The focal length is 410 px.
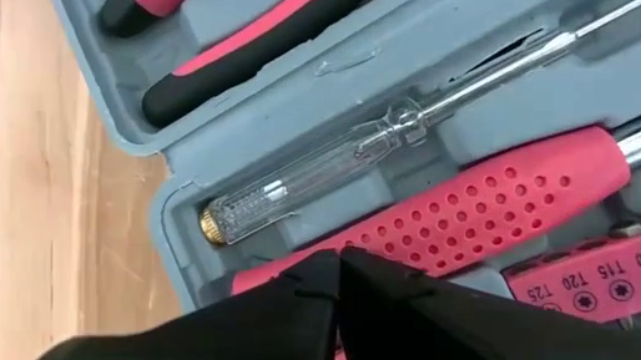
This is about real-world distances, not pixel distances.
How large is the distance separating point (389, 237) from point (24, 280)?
11.4cm

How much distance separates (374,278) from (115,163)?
0.08 meters

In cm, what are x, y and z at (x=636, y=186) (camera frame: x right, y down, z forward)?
(6.4, 0.1, 8.5)

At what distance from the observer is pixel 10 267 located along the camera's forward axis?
121 mm

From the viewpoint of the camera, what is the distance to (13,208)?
0.12m

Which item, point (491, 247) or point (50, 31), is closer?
point (491, 247)

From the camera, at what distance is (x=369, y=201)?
0.309 feet

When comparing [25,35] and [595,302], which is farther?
[25,35]

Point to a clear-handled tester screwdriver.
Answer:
(394, 140)

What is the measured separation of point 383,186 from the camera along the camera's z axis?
0.307 ft

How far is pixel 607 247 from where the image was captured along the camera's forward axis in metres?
0.08

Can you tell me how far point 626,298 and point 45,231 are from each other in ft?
0.49

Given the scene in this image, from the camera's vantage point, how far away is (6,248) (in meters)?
0.12

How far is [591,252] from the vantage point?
0.277 ft

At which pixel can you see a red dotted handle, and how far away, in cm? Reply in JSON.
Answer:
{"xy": [469, 209], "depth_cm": 8.7}

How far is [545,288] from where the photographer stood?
8.7cm

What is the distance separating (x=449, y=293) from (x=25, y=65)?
128mm

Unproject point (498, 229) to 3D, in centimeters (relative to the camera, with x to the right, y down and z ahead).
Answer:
(3.7, 1.1, 8.6)

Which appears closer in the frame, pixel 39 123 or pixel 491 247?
pixel 491 247
